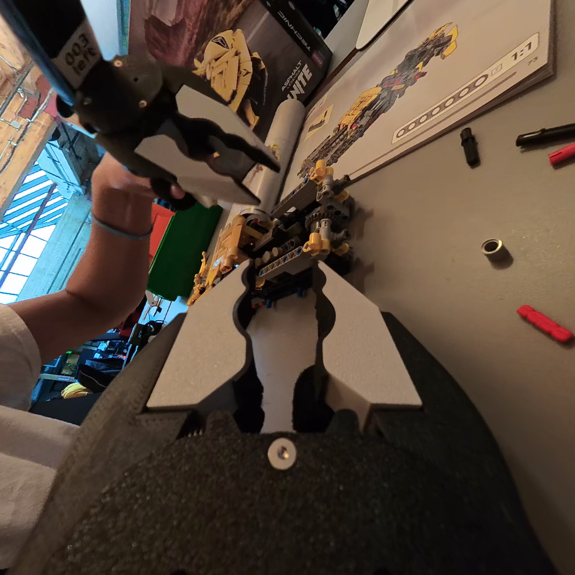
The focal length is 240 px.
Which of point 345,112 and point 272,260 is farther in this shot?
point 345,112

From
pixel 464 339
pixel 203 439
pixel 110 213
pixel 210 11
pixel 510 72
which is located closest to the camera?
pixel 203 439

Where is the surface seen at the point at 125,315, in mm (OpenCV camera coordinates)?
(-278, 48, 413)

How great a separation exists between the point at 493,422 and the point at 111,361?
16.884 feet

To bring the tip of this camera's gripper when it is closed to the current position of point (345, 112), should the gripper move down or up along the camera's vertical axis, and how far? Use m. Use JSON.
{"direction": "up", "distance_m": 0.178}

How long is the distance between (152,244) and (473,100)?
3.813ft

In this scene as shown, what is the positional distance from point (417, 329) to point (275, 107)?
455 mm

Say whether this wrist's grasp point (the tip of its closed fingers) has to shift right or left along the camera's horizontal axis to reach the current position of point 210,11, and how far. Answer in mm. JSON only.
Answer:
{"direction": "left", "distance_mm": 103}

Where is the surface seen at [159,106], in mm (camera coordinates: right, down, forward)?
(-105, -148, 197)

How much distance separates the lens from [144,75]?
0.632ft

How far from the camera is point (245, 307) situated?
0.10 meters

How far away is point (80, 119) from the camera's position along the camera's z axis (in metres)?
0.19

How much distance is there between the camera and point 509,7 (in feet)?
0.47

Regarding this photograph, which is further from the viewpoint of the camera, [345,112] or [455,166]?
[345,112]

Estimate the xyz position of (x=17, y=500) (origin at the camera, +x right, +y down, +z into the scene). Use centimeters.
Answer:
(-23.8, 18.8, 21.3)

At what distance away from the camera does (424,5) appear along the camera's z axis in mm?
215

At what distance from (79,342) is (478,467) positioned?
485 mm

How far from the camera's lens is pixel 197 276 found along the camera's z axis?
559 millimetres

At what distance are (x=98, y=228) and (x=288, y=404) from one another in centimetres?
31.9

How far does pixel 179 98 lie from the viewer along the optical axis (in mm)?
195

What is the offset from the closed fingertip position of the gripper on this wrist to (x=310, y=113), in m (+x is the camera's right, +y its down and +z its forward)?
(0.035, -0.239, 0.200)

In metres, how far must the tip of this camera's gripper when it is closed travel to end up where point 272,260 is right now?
0.06

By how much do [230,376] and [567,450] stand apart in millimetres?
103

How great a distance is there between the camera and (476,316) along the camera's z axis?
10.2cm

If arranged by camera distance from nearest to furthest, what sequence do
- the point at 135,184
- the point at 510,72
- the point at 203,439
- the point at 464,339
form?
the point at 203,439 < the point at 464,339 < the point at 510,72 < the point at 135,184

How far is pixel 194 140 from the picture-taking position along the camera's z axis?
0.22 metres

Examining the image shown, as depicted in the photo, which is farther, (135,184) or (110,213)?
(110,213)
